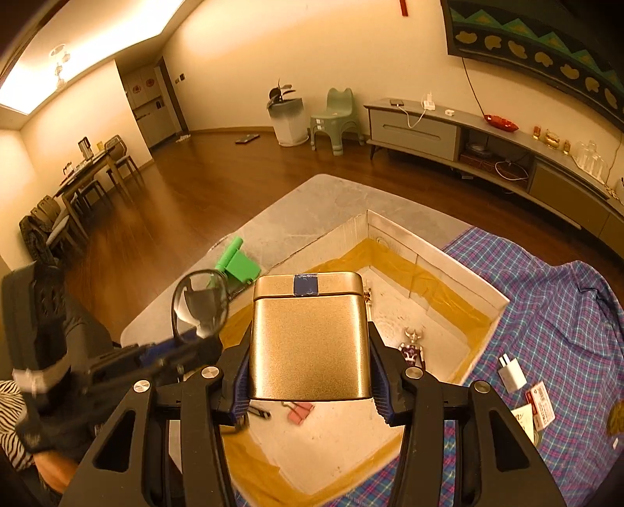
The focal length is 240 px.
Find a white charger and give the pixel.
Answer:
[511,373]

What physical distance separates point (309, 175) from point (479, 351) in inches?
64.63

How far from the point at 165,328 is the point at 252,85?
9.385 ft

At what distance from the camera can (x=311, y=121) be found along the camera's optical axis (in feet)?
5.60

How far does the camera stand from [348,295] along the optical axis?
0.09 metres

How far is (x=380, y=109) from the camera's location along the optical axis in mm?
1248

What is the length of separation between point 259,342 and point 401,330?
280mm

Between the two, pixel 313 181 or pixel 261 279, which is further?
pixel 313 181

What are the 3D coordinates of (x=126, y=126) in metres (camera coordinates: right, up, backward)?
(-3.022, 2.250, -2.537)

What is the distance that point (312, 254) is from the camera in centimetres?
29.8

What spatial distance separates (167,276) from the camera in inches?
46.84

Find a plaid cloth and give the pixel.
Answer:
(546,312)

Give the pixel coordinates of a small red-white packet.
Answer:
(540, 404)

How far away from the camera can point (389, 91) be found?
1359 mm

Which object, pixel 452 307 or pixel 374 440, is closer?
pixel 374 440

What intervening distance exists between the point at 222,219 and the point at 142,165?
3186mm

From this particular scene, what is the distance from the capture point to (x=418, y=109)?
1141 mm

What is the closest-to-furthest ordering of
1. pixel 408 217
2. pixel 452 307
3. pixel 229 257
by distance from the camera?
pixel 452 307 < pixel 229 257 < pixel 408 217

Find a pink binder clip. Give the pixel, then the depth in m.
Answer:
(300,412), 0.259 m

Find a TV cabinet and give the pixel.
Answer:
(449, 129)

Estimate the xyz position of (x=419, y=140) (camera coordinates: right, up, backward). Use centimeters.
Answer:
(66.0, 75.9, -122.0)

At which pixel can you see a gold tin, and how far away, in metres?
[308, 339], 0.084 metres

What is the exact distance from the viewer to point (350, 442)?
22.6 cm
